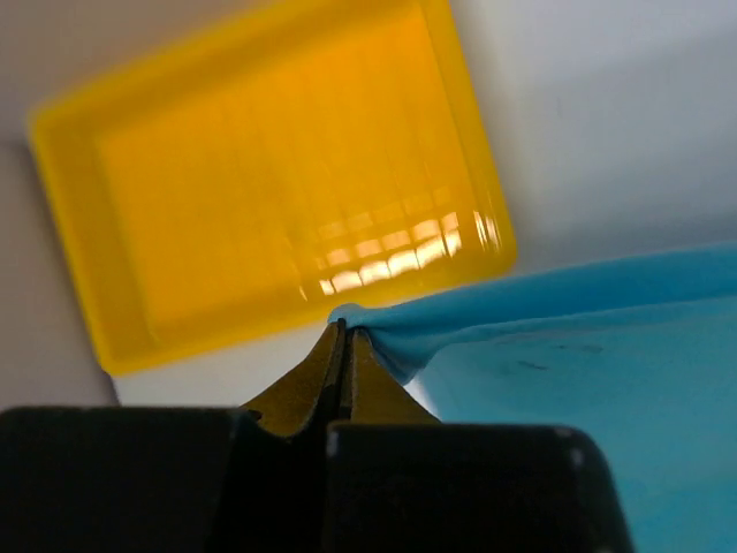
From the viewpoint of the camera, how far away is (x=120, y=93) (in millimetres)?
399

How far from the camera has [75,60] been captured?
1.287 ft

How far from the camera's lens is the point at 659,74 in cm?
32.9

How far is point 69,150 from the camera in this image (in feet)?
1.382

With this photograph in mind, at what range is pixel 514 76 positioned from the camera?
1.146 feet

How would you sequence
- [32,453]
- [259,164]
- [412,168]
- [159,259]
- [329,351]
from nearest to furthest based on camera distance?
[32,453] → [329,351] → [412,168] → [259,164] → [159,259]

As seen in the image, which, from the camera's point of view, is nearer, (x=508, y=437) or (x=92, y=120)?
(x=508, y=437)

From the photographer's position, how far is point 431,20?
1.128ft

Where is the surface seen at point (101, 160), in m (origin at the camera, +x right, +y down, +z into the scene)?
(-0.251, -0.113, 0.423)

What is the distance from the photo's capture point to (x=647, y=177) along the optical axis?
13.35 inches

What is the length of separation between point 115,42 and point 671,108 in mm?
451

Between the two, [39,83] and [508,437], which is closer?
[508,437]

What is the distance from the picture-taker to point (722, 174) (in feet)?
1.078

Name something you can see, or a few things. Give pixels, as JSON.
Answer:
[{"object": "cloth", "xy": [576, 380]}]

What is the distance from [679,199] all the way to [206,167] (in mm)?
390

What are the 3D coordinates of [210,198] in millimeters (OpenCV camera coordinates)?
(-143, -74, 411)

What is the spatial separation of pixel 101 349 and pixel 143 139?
0.659 ft

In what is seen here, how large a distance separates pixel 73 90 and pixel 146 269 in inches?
6.71
